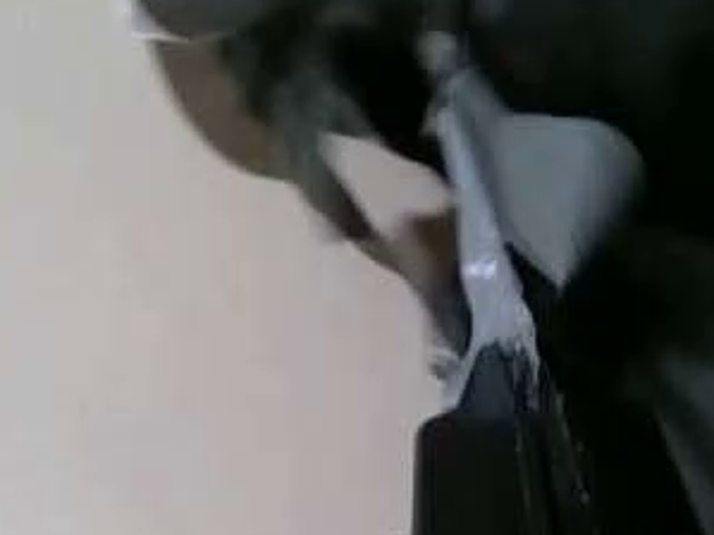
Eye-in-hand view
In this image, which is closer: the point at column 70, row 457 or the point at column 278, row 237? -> I'd say the point at column 278, row 237.
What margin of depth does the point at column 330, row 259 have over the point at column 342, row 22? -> 9.3 centimetres more distance.
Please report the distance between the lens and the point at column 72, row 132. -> Approximately 25.5 centimetres.
